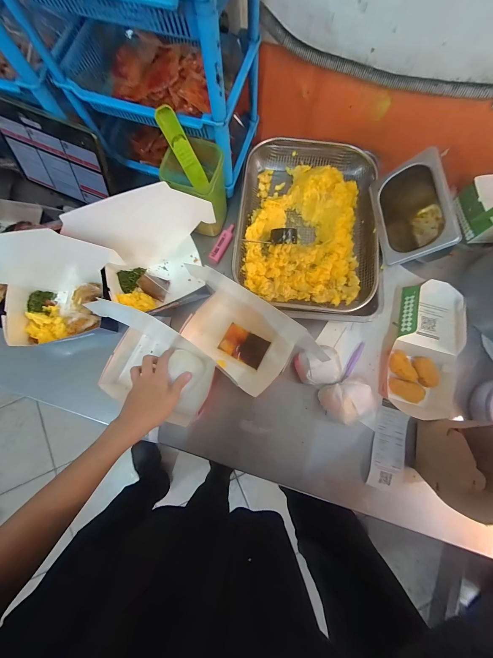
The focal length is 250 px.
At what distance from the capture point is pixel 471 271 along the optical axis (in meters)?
0.515

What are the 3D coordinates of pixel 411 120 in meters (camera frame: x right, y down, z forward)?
(0.333, -0.422, 0.506)

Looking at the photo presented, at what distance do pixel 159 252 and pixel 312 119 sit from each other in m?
0.471

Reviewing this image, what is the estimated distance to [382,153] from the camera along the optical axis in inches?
22.93

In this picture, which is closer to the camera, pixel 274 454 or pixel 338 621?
pixel 274 454

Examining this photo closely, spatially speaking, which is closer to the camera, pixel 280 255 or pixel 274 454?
pixel 274 454

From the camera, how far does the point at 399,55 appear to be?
427 millimetres

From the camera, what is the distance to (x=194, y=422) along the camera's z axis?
1.500 ft

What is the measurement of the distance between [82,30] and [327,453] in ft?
2.859

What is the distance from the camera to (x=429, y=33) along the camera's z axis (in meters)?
0.397

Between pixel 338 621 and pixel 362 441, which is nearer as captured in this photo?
pixel 362 441

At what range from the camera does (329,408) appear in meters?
0.440

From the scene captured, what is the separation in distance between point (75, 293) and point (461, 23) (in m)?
0.766

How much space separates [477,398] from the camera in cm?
46.6

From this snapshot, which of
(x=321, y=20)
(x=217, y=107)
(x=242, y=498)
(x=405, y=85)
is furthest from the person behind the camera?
(x=242, y=498)

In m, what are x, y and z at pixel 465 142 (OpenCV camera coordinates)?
(0.443, -0.378, 0.507)

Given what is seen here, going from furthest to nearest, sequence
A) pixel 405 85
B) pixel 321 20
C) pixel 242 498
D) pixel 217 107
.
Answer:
pixel 242 498
pixel 405 85
pixel 321 20
pixel 217 107

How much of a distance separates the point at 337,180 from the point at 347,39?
0.207 metres

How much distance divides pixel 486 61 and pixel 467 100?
0.158 ft

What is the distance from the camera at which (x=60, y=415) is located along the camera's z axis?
4.126ft

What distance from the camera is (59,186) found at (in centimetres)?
55.8

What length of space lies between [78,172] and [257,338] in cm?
50.4

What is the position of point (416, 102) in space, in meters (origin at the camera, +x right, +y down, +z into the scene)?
(0.324, -0.431, 0.477)
